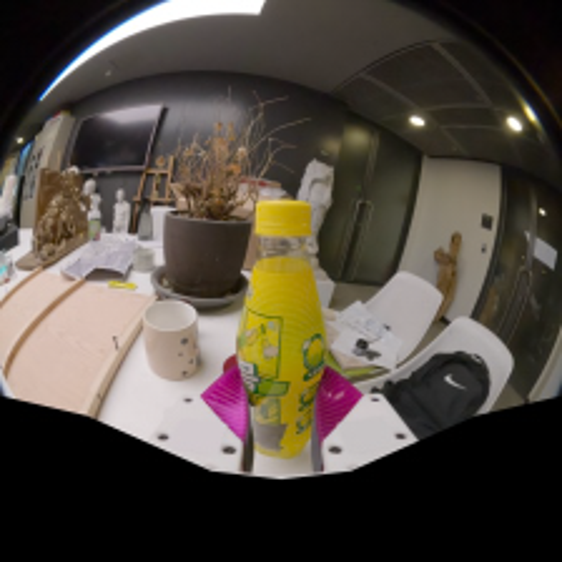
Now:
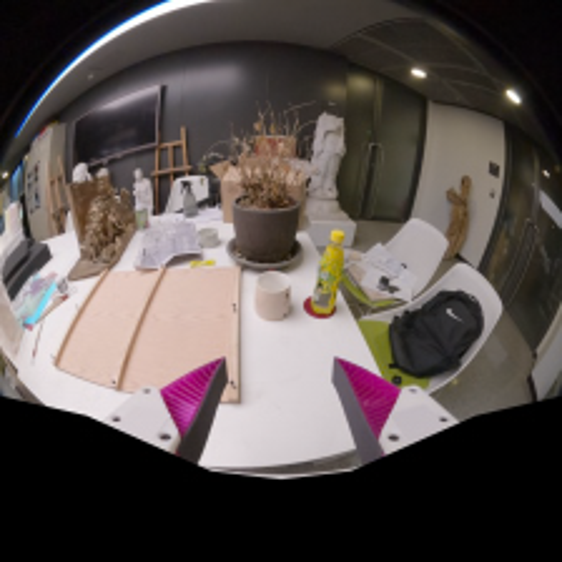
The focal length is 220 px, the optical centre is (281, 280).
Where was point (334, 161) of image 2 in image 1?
[319, 214]
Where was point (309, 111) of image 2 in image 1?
[299, 157]
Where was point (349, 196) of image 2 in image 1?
[332, 256]
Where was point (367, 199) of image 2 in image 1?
[350, 260]
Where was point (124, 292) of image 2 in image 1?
[41, 292]
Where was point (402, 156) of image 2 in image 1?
[391, 216]
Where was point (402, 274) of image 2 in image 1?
[384, 337]
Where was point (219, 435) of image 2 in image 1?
out of view
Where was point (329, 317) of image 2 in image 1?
hidden
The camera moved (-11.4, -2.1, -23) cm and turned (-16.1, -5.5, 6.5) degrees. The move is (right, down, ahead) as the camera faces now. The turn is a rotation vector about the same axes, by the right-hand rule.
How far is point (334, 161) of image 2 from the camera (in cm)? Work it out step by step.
Match in image 1: (319, 214)
Lens distortion: too large to triangulate
Estimated depth ≈ 214.6 cm
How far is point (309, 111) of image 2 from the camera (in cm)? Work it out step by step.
Match in image 1: (299, 157)
Lens distortion: too large to triangulate
Estimated depth ≈ 216.7 cm
